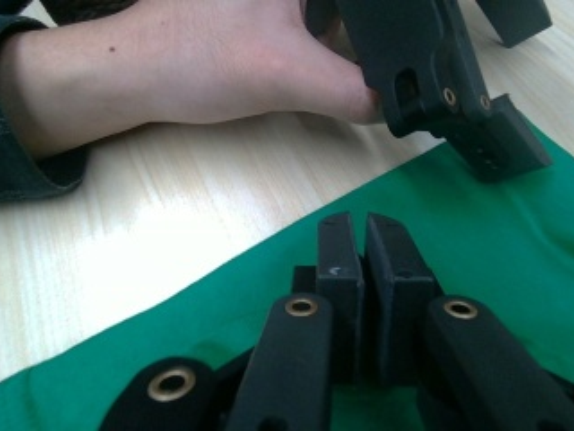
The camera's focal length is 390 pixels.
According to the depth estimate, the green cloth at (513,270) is 13.4 cm from the camera.
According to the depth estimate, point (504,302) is 11.3 cm from the camera.
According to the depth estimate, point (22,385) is 11.0 cm from the camera.
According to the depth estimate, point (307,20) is 15.4 cm from the camera.
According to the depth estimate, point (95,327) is 15.2 cm from the camera.
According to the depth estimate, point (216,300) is 12.7 cm from the camera.
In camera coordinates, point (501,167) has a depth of 14.1 cm.
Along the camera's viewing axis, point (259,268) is 13.5 cm out.
